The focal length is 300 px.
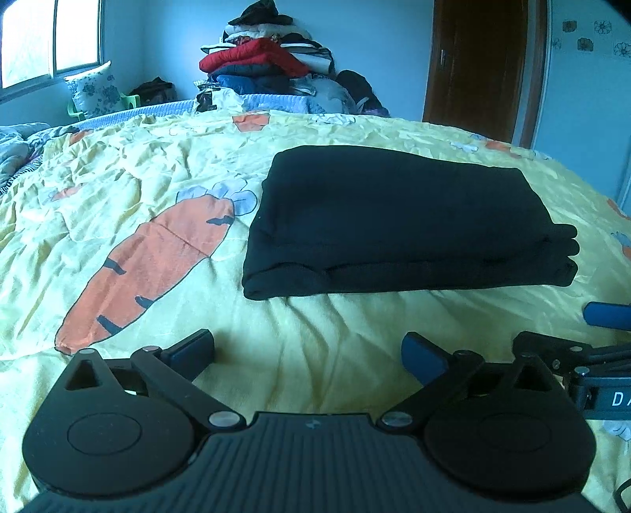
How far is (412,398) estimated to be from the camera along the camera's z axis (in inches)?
2.70

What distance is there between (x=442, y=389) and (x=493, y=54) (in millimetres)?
2719

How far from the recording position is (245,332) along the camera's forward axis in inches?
5.81

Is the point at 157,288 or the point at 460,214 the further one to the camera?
the point at 460,214

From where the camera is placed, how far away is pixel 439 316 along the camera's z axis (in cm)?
15.9

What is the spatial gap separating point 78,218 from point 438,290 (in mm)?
338

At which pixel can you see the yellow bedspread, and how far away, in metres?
(316, 355), 0.138 metres

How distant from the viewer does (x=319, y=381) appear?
0.127 meters

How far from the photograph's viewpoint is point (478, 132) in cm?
204.1

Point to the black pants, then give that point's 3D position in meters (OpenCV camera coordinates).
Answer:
[398,217], at (0.061, -0.033, 0.199)

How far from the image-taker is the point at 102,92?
4.650 feet

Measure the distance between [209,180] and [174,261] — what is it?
0.453ft

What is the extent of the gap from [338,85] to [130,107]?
4.993ft

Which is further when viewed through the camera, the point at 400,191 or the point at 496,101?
the point at 496,101

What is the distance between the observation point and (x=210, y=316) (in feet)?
0.511

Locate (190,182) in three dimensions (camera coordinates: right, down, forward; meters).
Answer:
(-0.133, -0.088, 0.293)

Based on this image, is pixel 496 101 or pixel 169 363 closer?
pixel 169 363

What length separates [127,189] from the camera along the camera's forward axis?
28.4cm

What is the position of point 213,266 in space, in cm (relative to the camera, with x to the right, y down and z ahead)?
(-6.7, 0.2, 19.0)
